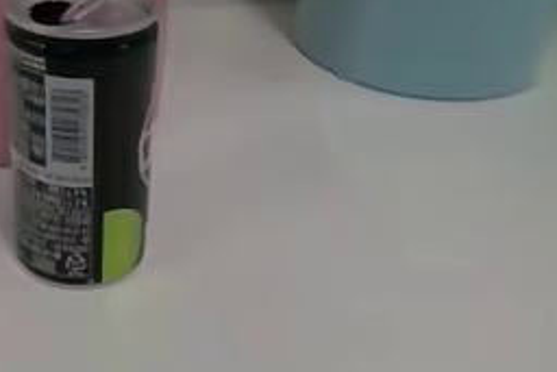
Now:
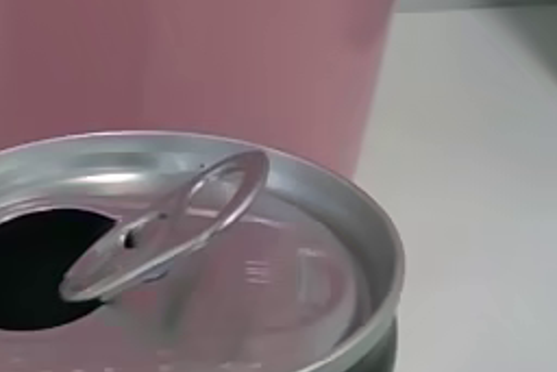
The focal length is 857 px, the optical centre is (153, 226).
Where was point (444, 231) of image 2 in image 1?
[214, 101]
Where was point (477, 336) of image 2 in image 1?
[228, 137]
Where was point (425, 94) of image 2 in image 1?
[207, 45]
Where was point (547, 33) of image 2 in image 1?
[278, 15]
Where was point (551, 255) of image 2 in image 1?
[269, 107]
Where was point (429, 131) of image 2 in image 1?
[208, 61]
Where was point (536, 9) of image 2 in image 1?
[274, 4]
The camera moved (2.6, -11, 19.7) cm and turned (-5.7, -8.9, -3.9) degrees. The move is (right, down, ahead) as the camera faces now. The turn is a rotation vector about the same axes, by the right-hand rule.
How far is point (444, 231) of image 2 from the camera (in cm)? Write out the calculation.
In image 1: (214, 101)
Lens distortion: small
With the camera's turn undone = (214, 101) rotated by (5.7, 8.9, 3.9) degrees = (365, 17)
Disparity in y = 17 − 231 = -214 px
Pixels from centre = 17 − 226 = -209 px
Depth = (focal length × move down − pixels from centre × move ahead) ÷ disparity = (857 × (-11) − (-209) × 19.7) ÷ (-214) = (-9427 − (-4117.3)) ÷ (-214) = -5309.7 ÷ (-214) = 24.8 cm
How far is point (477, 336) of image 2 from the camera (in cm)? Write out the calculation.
In image 1: (228, 137)
Lens distortion: small
With the camera's turn undone = (228, 137) rotated by (5.7, 8.9, 3.9) degrees = (377, 56)
Disparity in y = 56 − 336 = -280 px
Pixels from centre = 56 − 226 = -170 px
Depth = (focal length × move down − pixels from centre × move ahead) ÷ disparity = (857 × (-11) − (-170) × 19.7) ÷ (-280) = (-9427 − (-3349)) ÷ (-280) = -6078 ÷ (-280) = 21.7 cm
